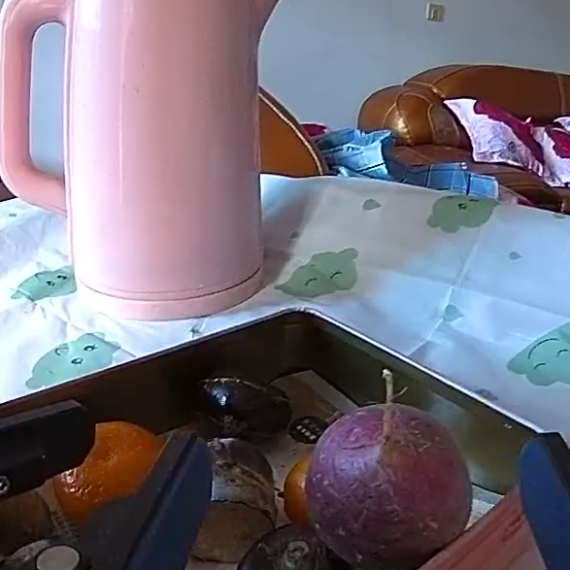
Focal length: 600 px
### Width of the large purple-red round fruit at <390, 492> please. In inches, please.
roughly 1.8 in

